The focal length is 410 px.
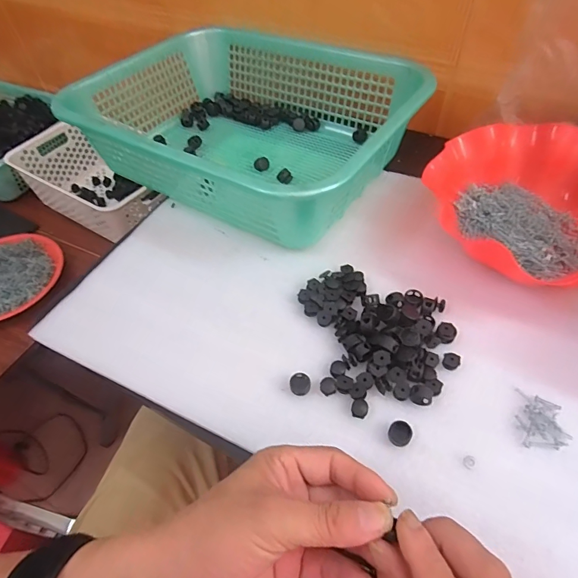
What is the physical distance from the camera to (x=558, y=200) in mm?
449

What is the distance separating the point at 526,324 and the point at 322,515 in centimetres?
25.6

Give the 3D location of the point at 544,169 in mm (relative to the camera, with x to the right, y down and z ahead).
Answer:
(282, -131, 452)

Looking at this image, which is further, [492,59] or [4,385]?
[4,385]

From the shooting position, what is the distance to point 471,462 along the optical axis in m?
0.302

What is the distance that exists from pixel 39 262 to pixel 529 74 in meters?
0.767

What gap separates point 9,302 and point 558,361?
0.744 metres

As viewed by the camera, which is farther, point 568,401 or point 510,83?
point 510,83

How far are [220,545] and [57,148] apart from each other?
0.887m

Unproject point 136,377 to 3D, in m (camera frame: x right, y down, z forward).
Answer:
(-0.137, 0.080, 0.367)

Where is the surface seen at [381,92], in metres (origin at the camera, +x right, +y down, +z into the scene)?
(0.118, -0.250, 0.522)

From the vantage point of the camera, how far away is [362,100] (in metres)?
0.544

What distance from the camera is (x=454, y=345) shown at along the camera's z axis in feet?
1.175

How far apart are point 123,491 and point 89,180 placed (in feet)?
2.286

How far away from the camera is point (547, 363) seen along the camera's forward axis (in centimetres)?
33.9

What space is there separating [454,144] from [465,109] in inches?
4.57

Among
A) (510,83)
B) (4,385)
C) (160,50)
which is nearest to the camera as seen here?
(510,83)

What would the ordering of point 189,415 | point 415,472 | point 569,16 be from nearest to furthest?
point 415,472 < point 189,415 < point 569,16

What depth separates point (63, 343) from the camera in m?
0.384

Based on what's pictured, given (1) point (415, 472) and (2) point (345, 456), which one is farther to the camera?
(1) point (415, 472)

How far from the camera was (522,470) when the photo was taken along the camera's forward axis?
0.295 meters

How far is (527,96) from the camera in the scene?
45.8 cm

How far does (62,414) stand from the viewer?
1120mm
